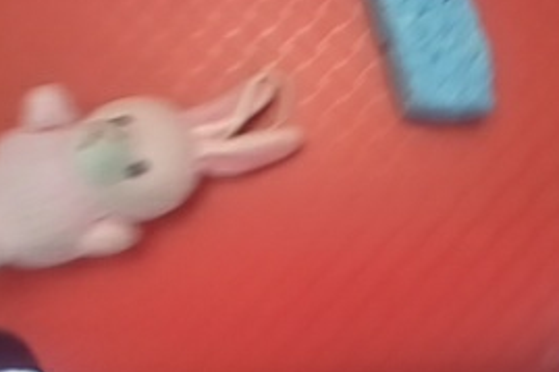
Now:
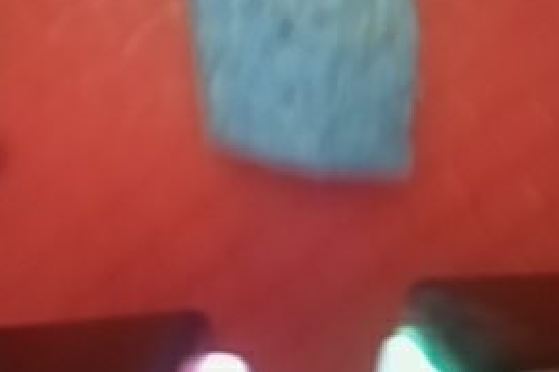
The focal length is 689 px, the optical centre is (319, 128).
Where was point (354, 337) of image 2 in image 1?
[480, 200]
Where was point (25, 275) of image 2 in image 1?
[325, 191]
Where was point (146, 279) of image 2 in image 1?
[380, 185]
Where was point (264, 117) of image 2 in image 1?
[434, 90]
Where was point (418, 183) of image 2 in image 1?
[497, 122]
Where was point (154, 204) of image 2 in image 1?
[379, 150]
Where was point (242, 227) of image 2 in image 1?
[420, 154]
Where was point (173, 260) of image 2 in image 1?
[391, 174]
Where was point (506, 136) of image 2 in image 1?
[533, 94]
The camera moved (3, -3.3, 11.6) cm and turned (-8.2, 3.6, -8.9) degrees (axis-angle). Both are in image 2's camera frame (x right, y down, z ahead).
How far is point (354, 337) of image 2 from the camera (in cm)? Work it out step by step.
Match in image 1: (480, 200)
Lens distortion: small
Without the rotation = (480, 200) rotated by (8.2, -3.6, 8.9) degrees = (429, 121)
Disparity in y = 121 - 337 = -216 px
Pixels from centre = 121 - 128 = -7 px
Depth = (focal length · move down - pixels from centre · move ahead) / disparity = (689 · (-3.3) - (-7) · 11.6) / (-216) = (-2273.7 - (-81.2)) / (-216) = -2192.5 / (-216) = 10.2 cm
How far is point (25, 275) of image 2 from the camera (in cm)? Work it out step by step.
Match in image 1: (325, 191)
Lens distortion: small
Without the rotation = (325, 191) rotated by (8.2, -3.6, 8.9) degrees = (280, 89)
Disparity in x = 280 - 25 = 255 px
Pixels from centre = 280 - 319 = -39 px
Depth = (focal length · move right - pixels from centre · move ahead) / disparity = (689 · 3 - (-39) · 11.6) / 255 = (2067 - (-452.4)) / 255 = 2519.4 / 255 = 9.9 cm
